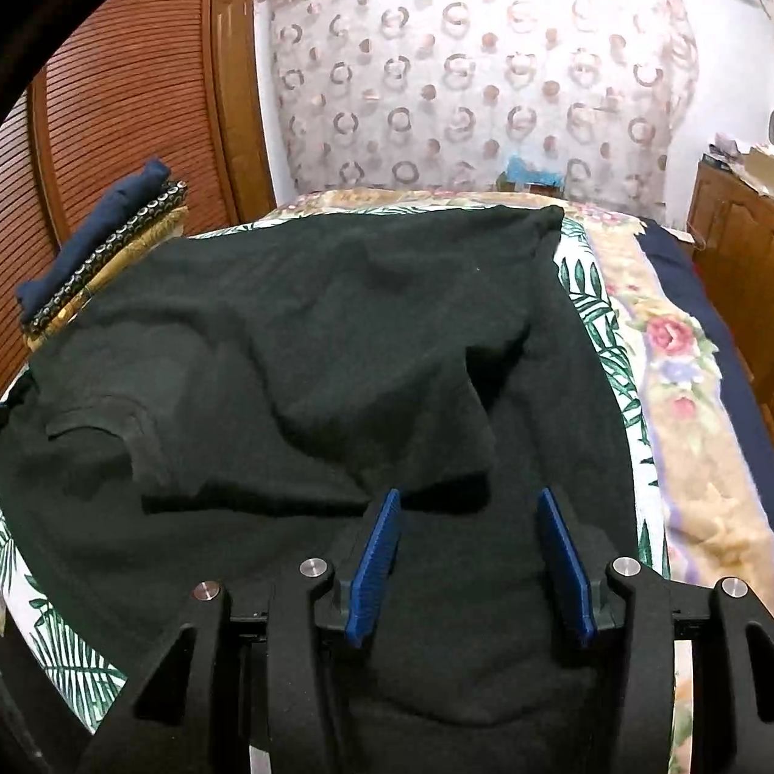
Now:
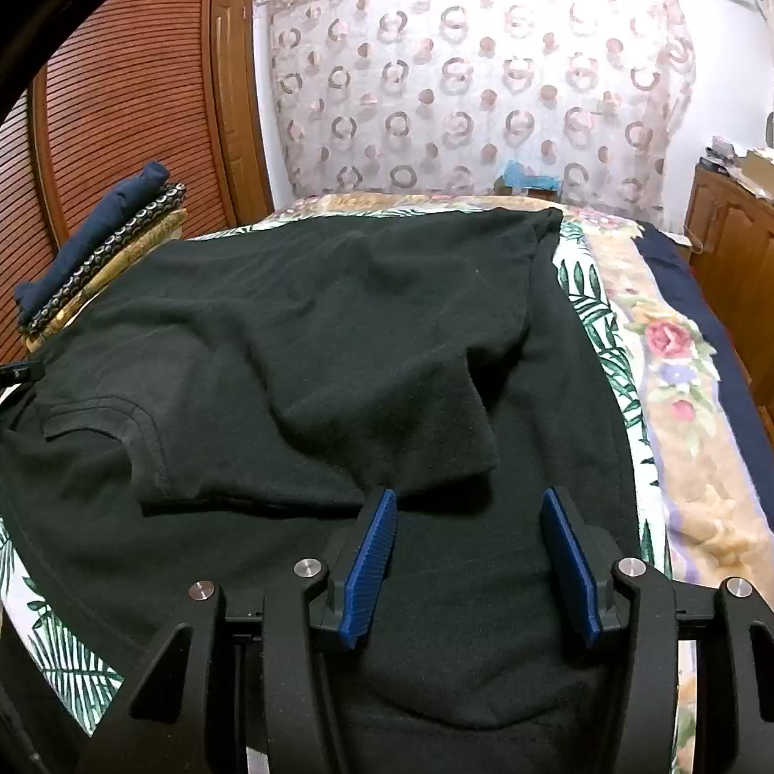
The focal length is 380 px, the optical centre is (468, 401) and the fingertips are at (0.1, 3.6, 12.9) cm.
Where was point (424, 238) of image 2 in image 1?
[425, 236]
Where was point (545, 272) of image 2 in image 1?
[546, 270]
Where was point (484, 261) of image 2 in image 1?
[485, 259]
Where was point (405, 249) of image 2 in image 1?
[406, 247]
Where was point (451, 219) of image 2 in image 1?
[452, 216]
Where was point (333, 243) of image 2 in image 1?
[333, 241]
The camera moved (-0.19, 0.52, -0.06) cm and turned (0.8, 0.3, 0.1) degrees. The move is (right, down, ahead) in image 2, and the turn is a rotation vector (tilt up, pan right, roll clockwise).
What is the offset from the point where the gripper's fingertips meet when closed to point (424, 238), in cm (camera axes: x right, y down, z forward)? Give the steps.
Same point in image 1: (425, 236)
Lens distortion: small
With the camera's turn undone = (425, 236) rotated by (-0.8, -0.3, -0.1) degrees = (423, 242)
Shift in y = 242 - 238 = 4 px, too small to triangulate
Depth ≈ 24.0 cm
Right of the camera ≈ -3.0 cm
Down from the camera ≈ -11.1 cm
From the fingertips = (right, down, depth) - fingertips = (-3.0, -11.1, 24.0) - (0.1, 3.6, 12.9) = (-3.1, -14.7, 11.1) cm
Between the fingers? no
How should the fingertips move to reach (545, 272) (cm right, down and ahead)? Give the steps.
Same point in image 1: (546, 270)
Lens distortion: small
With the camera's turn undone = (546, 270) rotated by (-0.8, -0.3, -0.1) degrees = (543, 276)
Shift in y = 276 - 272 = 4 px, too small to triangulate
Depth ≈ 22.2 cm
Right of the camera ≈ 4.8 cm
Down from the camera ≈ -8.0 cm
From the fingertips = (right, down, depth) - fingertips = (4.8, -8.0, 22.2) - (0.1, 3.6, 12.9) = (4.7, -11.6, 9.3) cm
Between the fingers? no
